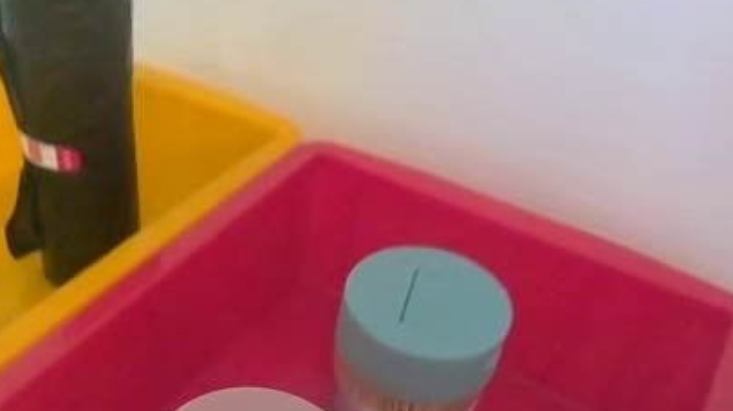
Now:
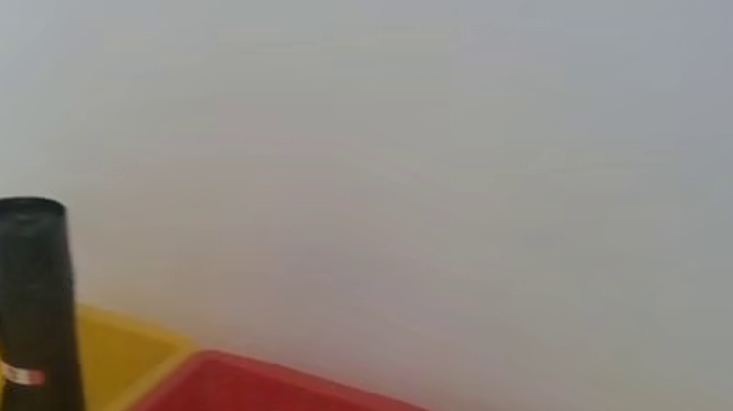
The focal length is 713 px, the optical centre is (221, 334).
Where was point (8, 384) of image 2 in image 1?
[27, 168]
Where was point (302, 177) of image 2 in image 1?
out of view
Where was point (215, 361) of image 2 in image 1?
[332, 159]
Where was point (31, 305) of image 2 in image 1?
[62, 40]
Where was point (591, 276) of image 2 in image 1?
out of view
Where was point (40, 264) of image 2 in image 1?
out of view
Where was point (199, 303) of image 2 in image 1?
[310, 72]
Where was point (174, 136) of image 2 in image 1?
out of view
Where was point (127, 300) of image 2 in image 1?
[204, 62]
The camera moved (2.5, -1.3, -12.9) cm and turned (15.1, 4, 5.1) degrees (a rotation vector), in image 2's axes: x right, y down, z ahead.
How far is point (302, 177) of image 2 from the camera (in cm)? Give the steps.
Match in image 1: out of view, so can't triangulate
Depth: about 39.6 cm
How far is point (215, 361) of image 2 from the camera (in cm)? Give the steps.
Match in image 1: (332, 159)
Lens distortion: small
With the camera's turn undone = (332, 159) rotated by (-15.1, -4, -5.1) degrees = (272, 344)
Disparity in x = 272 - 215 = 57 px
Pixels from centre = 272 - 221 = 51 px
Depth = (focal length * move right - pixels from centre * move ahead) / disparity = (713 * 2.5 - 51 * (-12.9)) / 57 = (1782.5 - (-657.9)) / 57 = 2440.4 / 57 = 42.8 cm
